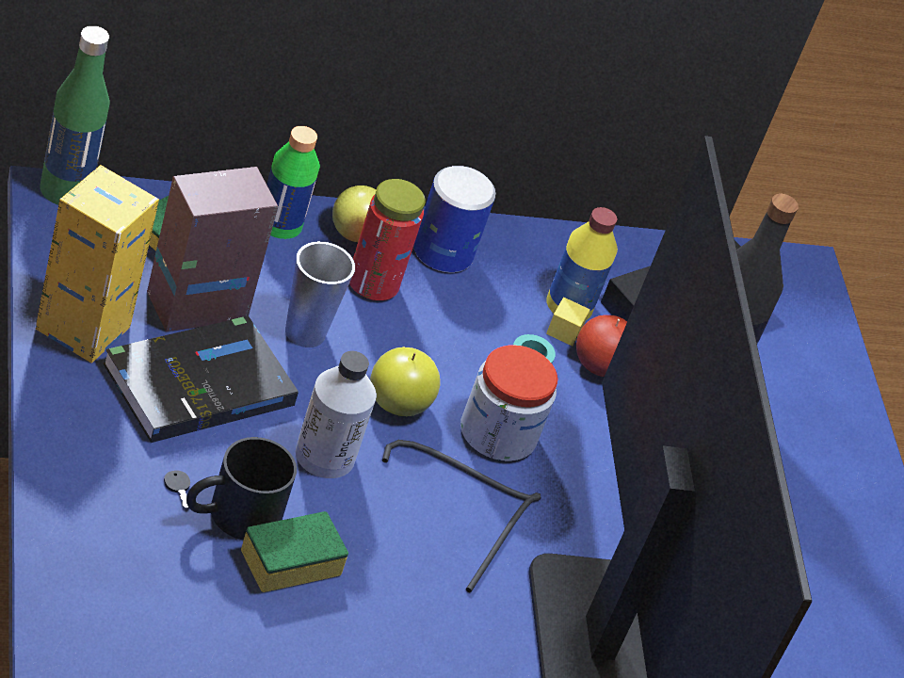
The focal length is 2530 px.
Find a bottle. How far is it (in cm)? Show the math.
Pixel: (586, 262)
Edge pixels: (563, 254), (608, 272)
Size in pixels = √((608 - 563)² + (272 - 254)²) = 48 px
Physical size ≈ 5.5 cm
Depth = focal length × physical size / size in pixels = 2530 × 5.5 / 48 = 289.9 cm
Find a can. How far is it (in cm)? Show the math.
Pixel: (454, 218)
Edge pixels: (437, 269), (470, 169)
Size in pixels = √((470 - 437)² + (269 - 169)²) = 105 px
Physical size ≈ 12.4 cm
Depth = focal length × physical size / size in pixels = 2530 × 12.4 / 105 = 298.8 cm
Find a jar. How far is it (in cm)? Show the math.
Pixel: (387, 239)
Edge pixels: (368, 297), (405, 180)
Size in pixels = √((405 - 368)² + (297 - 180)²) = 123 px
Physical size ≈ 14.8 cm
Depth = focal length × physical size / size in pixels = 2530 × 14.8 / 123 = 304.4 cm
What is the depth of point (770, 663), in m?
2.194
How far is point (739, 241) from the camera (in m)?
3.163
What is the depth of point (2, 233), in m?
3.444
